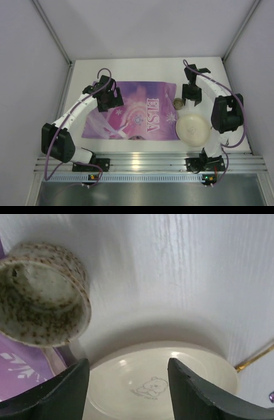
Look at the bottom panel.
From the camera, the plate @ 151,387 is more distant than the point at 218,246 by 107 millimetres.
Along the optical axis, the point at 226,355 lies beyond the point at 165,318 by 44 millimetres.
From where the picture was taken, the cup @ 33,303 is about 182 millimetres away.
The distance from the camera to the point at 56,289 comes out to 179 millimetres.
The distance from the plate @ 151,387 to the point at 130,289 is 147 millimetres.
